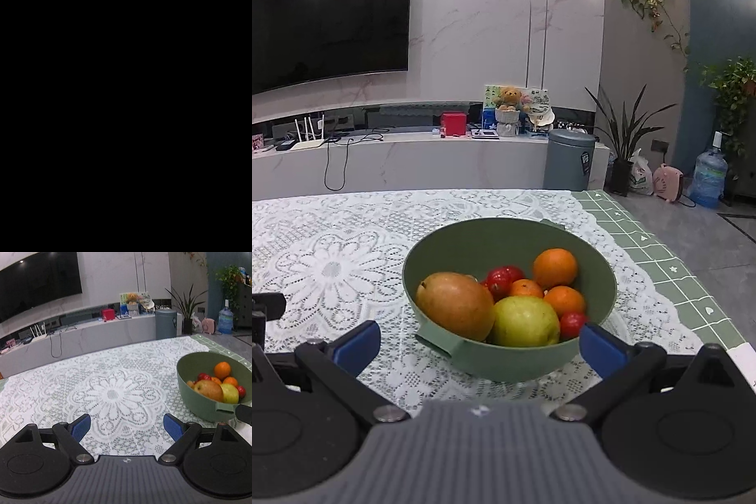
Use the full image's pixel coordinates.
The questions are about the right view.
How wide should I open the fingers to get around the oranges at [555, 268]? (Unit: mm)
50 millimeters
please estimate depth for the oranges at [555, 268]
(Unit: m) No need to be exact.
0.31 meters
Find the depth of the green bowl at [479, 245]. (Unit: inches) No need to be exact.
14 inches
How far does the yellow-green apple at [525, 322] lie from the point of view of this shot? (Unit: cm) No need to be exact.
25 centimeters
